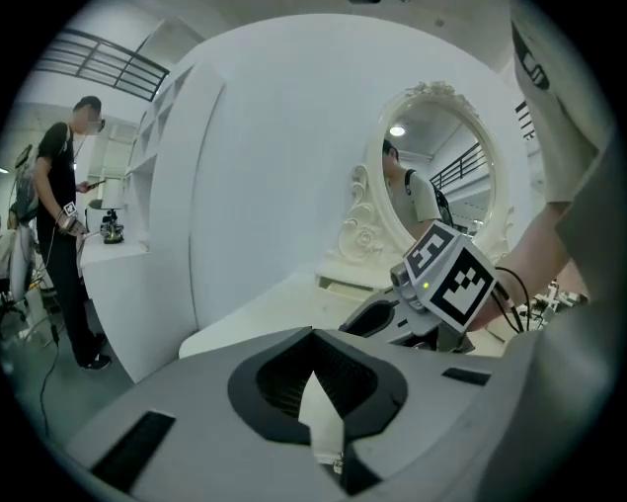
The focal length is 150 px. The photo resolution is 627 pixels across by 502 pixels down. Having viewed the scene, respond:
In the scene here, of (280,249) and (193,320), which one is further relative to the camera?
(193,320)

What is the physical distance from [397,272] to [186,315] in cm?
119.7

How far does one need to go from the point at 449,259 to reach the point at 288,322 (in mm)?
293

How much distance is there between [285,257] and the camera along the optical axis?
57.6 centimetres

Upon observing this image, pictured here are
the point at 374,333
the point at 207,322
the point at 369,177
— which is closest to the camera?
the point at 374,333

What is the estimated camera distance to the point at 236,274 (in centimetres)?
66.7

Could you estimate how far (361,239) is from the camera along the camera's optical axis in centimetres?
43.7

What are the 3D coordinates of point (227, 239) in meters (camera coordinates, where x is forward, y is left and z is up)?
(0.658, 0.412, 0.055)

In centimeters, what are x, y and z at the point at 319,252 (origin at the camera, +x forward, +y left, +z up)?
(52.7, -2.1, -0.5)

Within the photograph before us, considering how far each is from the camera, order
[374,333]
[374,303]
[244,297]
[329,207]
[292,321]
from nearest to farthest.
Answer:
[374,333], [374,303], [292,321], [329,207], [244,297]

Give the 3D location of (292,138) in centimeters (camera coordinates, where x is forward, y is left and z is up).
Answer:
(51.1, 8.3, 44.8)

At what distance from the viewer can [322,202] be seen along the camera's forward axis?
19.85 inches

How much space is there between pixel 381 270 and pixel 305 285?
0.247 meters

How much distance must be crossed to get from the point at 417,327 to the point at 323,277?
0.965 feet

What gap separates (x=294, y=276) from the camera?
0.547 metres

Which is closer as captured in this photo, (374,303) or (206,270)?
(374,303)

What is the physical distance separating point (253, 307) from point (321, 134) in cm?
61.2

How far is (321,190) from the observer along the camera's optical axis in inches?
19.73

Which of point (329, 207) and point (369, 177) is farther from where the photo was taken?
point (329, 207)

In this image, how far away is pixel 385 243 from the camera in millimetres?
440

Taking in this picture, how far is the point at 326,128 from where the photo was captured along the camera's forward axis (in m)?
0.467

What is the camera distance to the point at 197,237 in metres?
0.727

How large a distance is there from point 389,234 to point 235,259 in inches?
25.55
